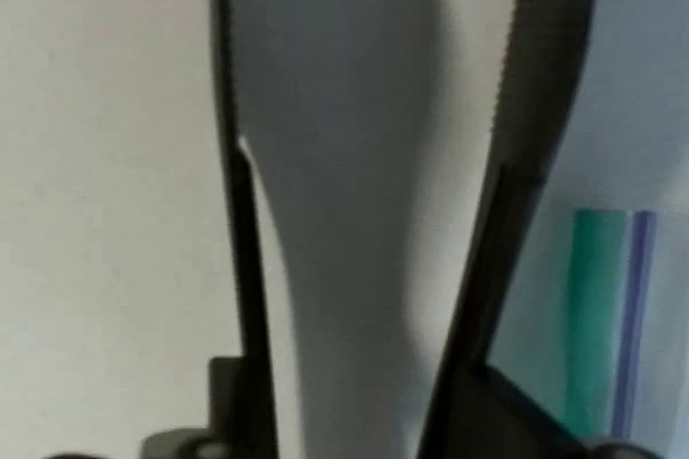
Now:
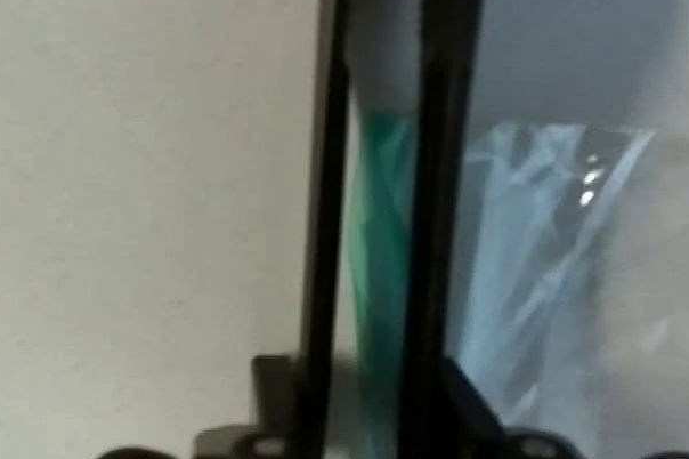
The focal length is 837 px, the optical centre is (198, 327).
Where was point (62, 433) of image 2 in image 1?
out of view
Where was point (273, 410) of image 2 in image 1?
on the gripper
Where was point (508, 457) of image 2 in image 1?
on the gripper
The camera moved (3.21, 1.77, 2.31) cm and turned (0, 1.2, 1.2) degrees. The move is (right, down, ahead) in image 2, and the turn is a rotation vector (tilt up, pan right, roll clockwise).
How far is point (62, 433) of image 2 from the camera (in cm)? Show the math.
Same point in image 1: out of view, so can't triangulate
Depth by eye ≈ 17.6 cm
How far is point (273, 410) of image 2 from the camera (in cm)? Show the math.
Same point in image 1: it moves with the camera, so can't triangulate
Depth by eye ≈ 14.2 cm
